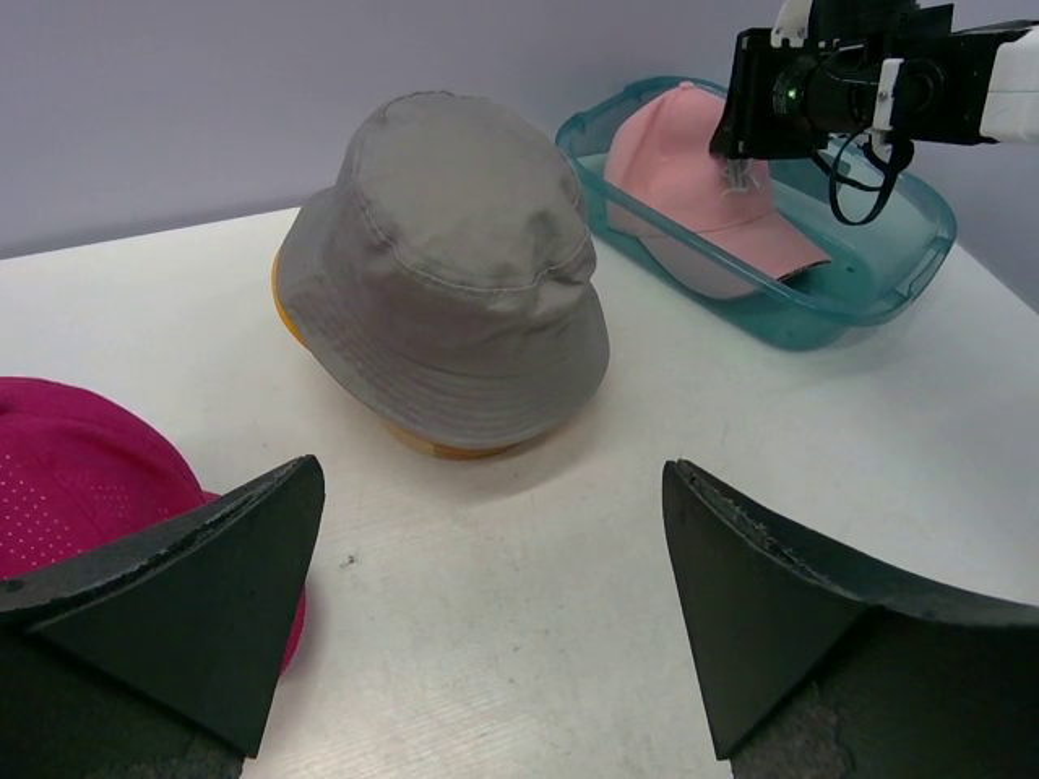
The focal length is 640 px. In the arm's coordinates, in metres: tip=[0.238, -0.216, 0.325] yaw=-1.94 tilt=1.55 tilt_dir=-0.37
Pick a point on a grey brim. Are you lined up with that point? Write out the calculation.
Grey brim: pixel (466, 413)
Where the gripper would land if it went straight down: (479, 732)
Gap right in the picture ≈ -0.018 m
Gap up in the picture ≈ 0.172 m
Picture right, in the arm's axes = (cos(yaw), sin(yaw)) = (cos(-1.94), sin(-1.94)) = (-0.361, -0.933)
Picture up, in the arm's axes = (-sin(yaw), cos(yaw)) = (0.933, -0.361)
Move = gap right * picture right + gap up * picture up = -0.018 * (-0.361, -0.933) + 0.172 * (0.933, -0.361) = (0.167, -0.045) m
New position = tip + move = (0.238, -0.216) + (0.167, -0.045) = (0.405, -0.261) m
Distance to move = sqrt(0.167^2 + (-0.045)^2) = 0.173 m
Lined up (within 0.02 m)? 0.173 >= 0.02, so no
